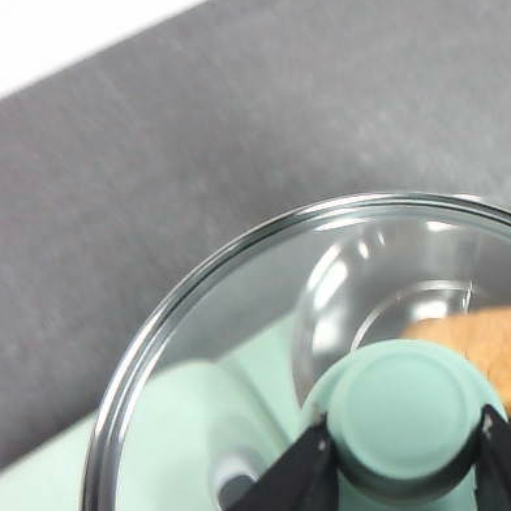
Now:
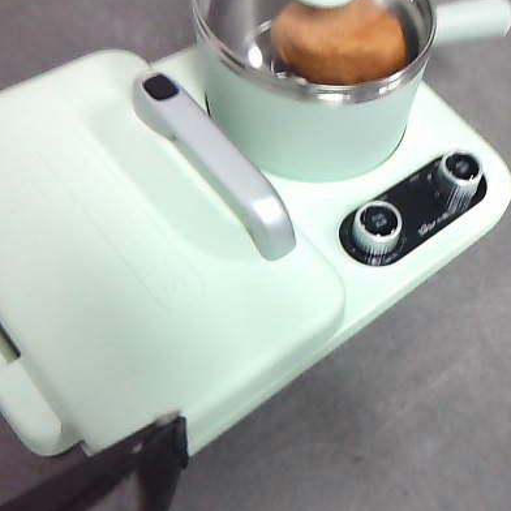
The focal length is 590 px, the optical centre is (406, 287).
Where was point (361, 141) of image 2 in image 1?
out of view
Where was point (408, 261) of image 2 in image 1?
out of view
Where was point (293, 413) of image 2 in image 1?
out of view
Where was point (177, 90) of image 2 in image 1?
hidden
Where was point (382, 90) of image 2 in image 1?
out of view
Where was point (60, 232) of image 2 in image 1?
out of view
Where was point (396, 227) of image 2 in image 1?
out of view
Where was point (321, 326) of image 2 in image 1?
out of view
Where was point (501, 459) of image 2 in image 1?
out of view
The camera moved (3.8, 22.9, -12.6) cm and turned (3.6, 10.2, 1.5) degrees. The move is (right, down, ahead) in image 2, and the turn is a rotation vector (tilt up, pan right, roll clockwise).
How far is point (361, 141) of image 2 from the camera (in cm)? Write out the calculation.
Match in image 1: out of view, so can't triangulate
Depth by eye ≈ 40.6 cm
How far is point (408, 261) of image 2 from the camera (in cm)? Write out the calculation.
Match in image 1: out of view, so can't triangulate
Depth by eye ≈ 41.4 cm
